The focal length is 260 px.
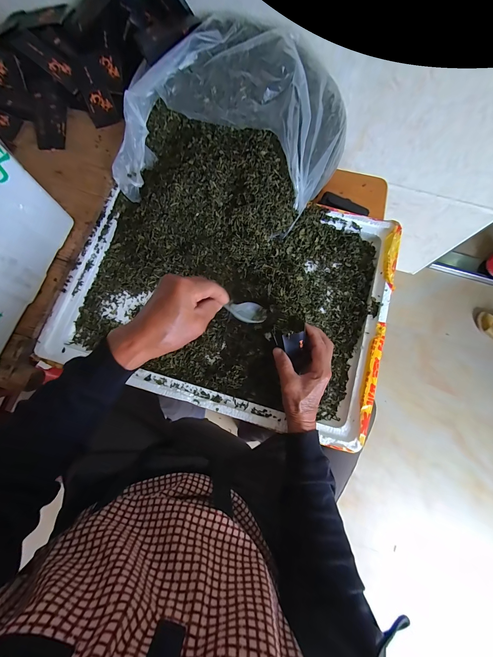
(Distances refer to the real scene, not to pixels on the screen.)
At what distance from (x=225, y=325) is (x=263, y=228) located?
0.20 m

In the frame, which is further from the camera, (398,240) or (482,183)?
(482,183)

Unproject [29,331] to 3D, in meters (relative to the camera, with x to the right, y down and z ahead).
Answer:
(-0.375, 0.005, 0.446)

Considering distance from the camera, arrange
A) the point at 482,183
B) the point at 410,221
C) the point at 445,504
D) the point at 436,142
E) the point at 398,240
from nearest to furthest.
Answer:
the point at 398,240 < the point at 436,142 < the point at 482,183 < the point at 410,221 < the point at 445,504

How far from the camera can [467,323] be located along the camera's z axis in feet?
3.34

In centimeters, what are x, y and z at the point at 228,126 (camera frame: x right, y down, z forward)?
(-3.4, -39.6, 50.3)

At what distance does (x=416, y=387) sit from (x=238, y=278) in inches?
32.94

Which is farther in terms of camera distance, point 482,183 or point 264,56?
point 482,183

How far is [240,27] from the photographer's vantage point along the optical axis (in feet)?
1.54

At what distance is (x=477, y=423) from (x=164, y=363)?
121.6 centimetres

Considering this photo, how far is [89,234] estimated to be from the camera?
0.51m

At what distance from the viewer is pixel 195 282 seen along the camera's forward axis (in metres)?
0.29

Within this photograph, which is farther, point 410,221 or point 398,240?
point 410,221

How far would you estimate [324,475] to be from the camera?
0.37 m

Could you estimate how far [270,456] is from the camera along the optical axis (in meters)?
0.47

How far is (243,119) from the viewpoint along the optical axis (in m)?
0.50

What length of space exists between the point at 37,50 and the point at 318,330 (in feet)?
2.61

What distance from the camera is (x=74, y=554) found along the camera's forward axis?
253 millimetres

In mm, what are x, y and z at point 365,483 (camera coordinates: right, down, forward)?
(440, 573, 950)

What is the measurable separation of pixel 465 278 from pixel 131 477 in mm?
1292

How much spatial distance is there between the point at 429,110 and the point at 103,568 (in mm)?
896

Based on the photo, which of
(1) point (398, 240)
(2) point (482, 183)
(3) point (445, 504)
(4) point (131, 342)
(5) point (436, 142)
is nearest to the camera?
(4) point (131, 342)

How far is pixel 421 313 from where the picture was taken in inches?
41.45
